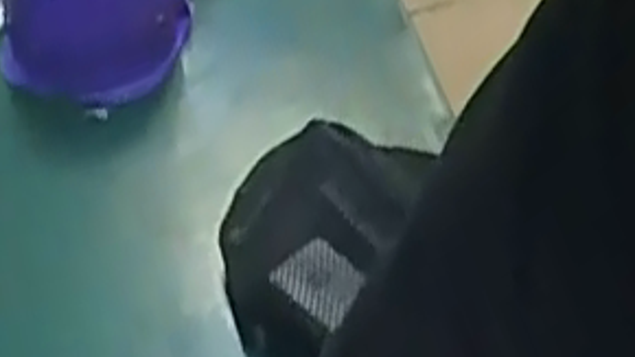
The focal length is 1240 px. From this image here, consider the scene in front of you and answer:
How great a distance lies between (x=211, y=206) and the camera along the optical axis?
0.83 meters

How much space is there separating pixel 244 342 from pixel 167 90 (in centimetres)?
23.5

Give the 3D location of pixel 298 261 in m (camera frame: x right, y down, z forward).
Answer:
(-0.011, 0.050, 0.739)

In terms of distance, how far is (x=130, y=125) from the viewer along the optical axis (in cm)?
90.0

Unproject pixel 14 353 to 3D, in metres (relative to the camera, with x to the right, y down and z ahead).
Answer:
(-0.192, 0.111, 0.770)

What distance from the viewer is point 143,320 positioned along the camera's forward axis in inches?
31.34

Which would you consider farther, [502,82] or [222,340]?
[222,340]

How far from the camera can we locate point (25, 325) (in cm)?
77.5

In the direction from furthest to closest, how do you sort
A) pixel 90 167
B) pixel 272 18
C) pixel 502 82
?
1. pixel 272 18
2. pixel 90 167
3. pixel 502 82

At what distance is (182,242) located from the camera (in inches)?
32.24

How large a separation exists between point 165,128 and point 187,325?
0.17 meters

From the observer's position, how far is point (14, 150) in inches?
33.53

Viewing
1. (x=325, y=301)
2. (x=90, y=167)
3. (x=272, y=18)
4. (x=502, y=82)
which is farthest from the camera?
(x=272, y=18)

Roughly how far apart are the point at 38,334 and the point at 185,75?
24.4cm

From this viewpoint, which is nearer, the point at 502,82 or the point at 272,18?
the point at 502,82

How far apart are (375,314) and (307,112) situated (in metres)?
0.57

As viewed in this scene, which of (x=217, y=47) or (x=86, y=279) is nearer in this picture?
(x=86, y=279)

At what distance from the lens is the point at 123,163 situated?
2.884 feet

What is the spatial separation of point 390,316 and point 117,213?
50.9 cm

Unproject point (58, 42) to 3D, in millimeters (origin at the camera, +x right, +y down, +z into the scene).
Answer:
(-186, -98, 881)

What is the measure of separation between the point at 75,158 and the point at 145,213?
0.224 feet

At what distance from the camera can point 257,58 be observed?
0.94 meters

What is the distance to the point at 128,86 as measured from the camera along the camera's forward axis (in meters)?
0.91
